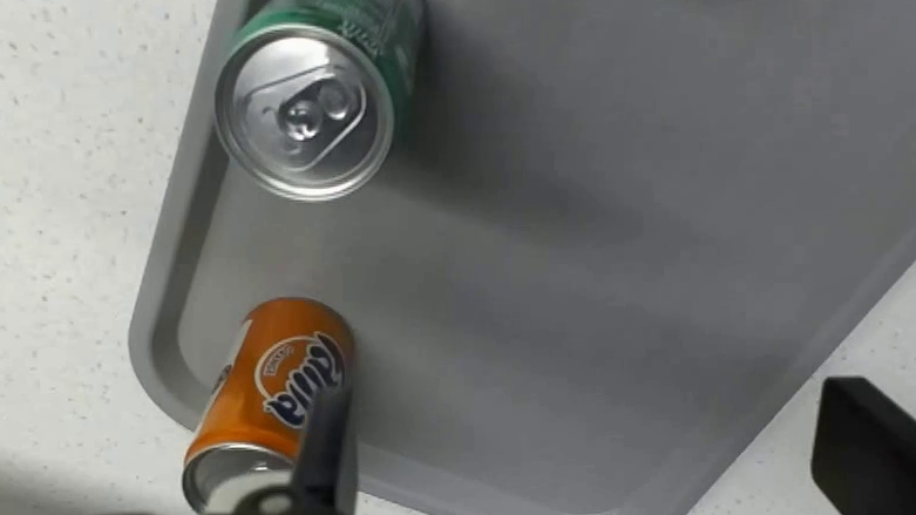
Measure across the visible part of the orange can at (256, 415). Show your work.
Actual span ≈ 11.2 cm
Endpoints: (198, 511), (324, 305)
Span in the image = √((324 − 198)² + (511 − 305)²) = 241 px
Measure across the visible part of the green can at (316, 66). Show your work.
Actual span ≈ 5.2 cm
Endpoints: (242, 29), (407, 112)
Span in the image = √((407 − 242)² + (112 − 29)²) = 185 px
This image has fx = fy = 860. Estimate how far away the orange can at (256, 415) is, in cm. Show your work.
Depth = focal length × actual span / span in the image = 860 × 11.2 / 241 = 40.0 cm
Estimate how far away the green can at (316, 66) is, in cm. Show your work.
Depth = focal length × actual span / span in the image = 860 × 5.2 / 185 = 24.2 cm
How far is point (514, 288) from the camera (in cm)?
40.5
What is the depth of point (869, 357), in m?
0.415
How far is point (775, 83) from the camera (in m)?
0.341
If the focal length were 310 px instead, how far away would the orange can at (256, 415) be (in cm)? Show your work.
Depth = focal length × actual span / span in the image = 310 × 11.2 / 241 = 14.4 cm
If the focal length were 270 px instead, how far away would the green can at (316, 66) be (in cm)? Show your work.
Depth = focal length × actual span / span in the image = 270 × 5.2 / 185 = 7.6 cm
